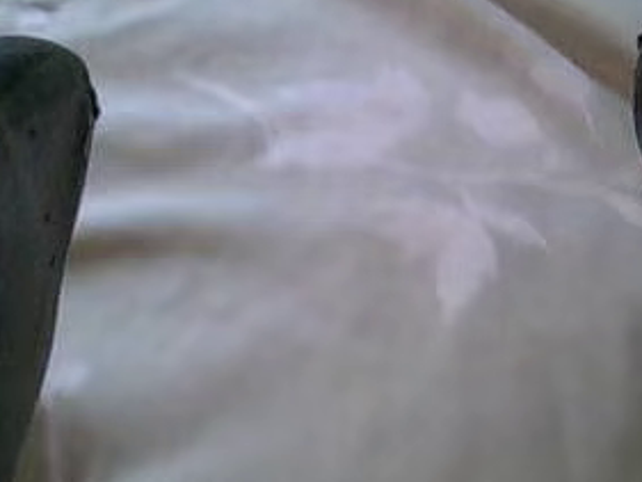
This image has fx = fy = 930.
The spot at (147, 149) lies at roughly 31.7 cm from the camera.
Seen from the camera, the spot at (142, 325) lies at a depth of 26.8 cm.
Comparing the spot at (336, 286) with the spot at (174, 181), the nearer to the camera is the spot at (336, 286).
As far as I can tell, the spot at (627, 467) is 20.8 cm from the camera.
The camera sees the spot at (638, 218) at a depth of 24.4 cm.
Relative to the camera, the spot at (618, 373) sits at a depth of 21.9 cm.
